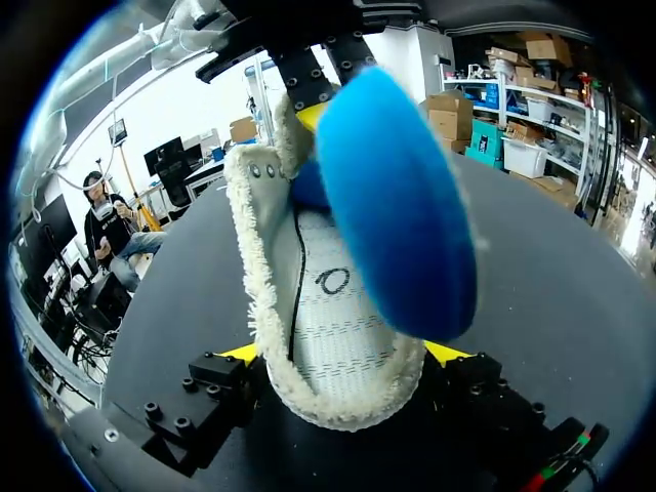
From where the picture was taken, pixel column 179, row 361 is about 111 millimeters away.
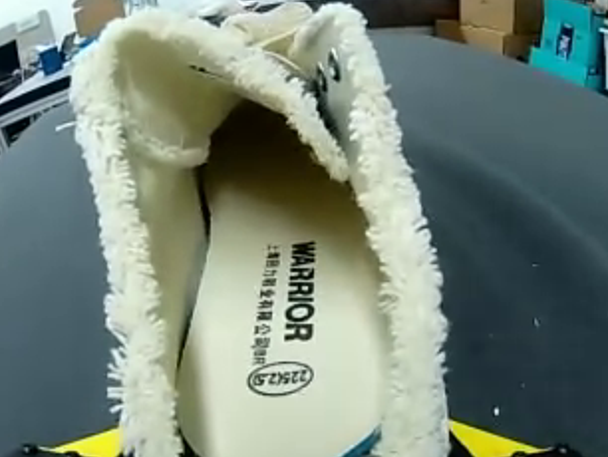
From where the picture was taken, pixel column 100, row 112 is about 90 millimeters away.
